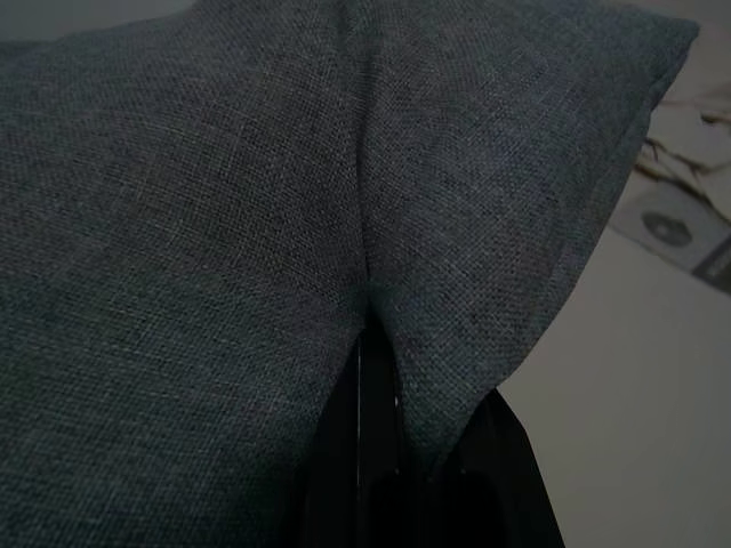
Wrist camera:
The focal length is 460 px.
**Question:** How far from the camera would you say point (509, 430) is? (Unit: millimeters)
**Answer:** ~68 millimeters

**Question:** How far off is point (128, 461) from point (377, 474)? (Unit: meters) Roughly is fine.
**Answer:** ~0.04 meters

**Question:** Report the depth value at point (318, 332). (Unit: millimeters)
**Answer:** ~88 millimeters

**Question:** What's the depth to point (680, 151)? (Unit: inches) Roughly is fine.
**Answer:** ~22 inches

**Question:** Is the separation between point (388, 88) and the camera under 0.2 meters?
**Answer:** yes

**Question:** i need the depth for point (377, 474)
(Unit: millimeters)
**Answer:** ~62 millimeters

